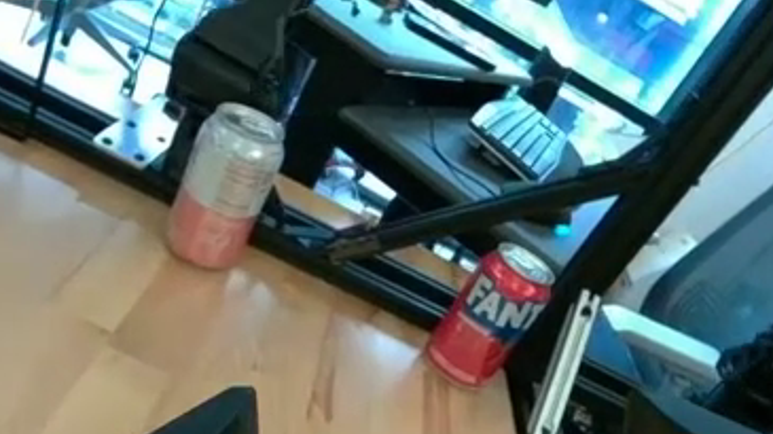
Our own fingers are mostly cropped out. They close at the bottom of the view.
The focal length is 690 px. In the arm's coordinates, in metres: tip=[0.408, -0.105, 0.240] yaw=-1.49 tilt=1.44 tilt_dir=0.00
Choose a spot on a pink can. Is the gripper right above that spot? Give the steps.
Pink can: pixel (221, 183)
Where the gripper would land: below the image
Error right in the image ≈ -0.059 m
Error up in the image ≈ 0.405 m
Image right, in the arm's axes = (cos(yaw), sin(yaw)) = (cos(-1.49), sin(-1.49)) = (0.081, -0.997)
Image up, in the arm's axes = (-sin(yaw), cos(yaw)) = (0.997, 0.081)
Move = error right · image right + error up · image up = -0.059 · (0.081, -0.997) + 0.405 · (0.997, 0.081) = (0.399, 0.092) m
Target = tip + move = (0.408, -0.105) + (0.399, 0.092) = (0.807, -0.013) m
Length of the move = √(0.399² + 0.092²) = 0.409 m
Lined up (within 0.02 m)? 0.409 ≥ 0.02, so no
